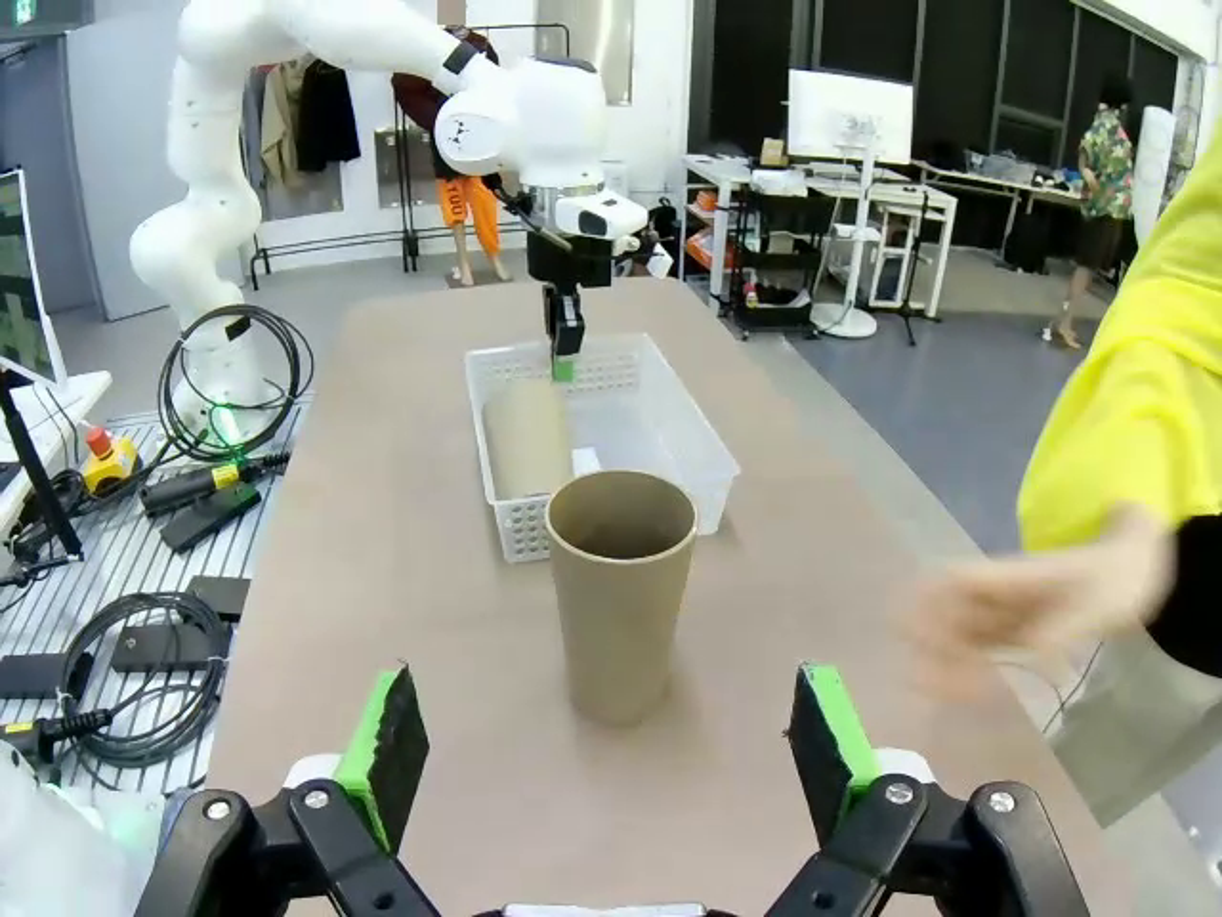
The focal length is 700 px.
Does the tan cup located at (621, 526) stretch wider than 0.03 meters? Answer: Yep.
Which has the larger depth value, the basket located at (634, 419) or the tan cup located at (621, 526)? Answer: The basket.
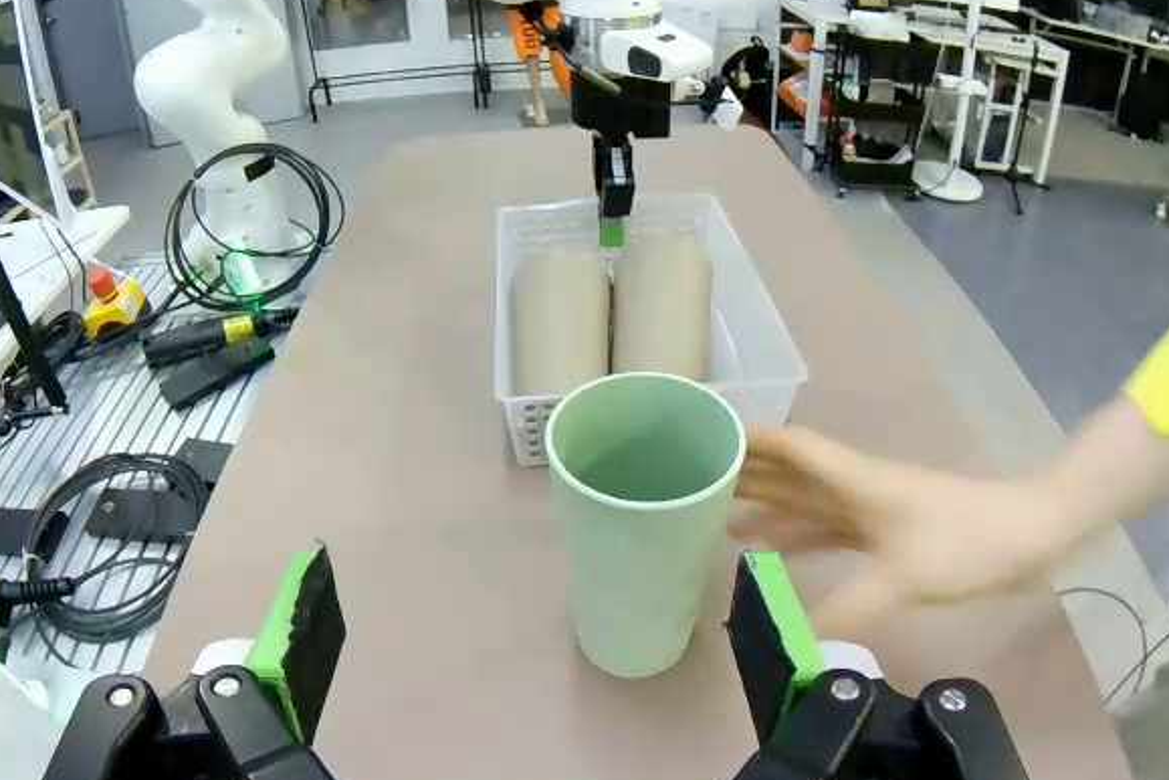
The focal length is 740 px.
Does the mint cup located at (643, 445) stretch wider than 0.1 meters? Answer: Nope.
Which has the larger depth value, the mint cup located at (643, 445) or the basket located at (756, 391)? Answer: The basket.
